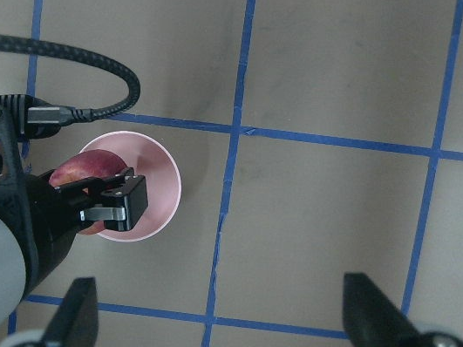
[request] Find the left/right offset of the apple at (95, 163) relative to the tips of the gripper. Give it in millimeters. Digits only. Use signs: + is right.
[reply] -98
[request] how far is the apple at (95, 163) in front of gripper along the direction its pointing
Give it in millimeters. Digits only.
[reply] 212
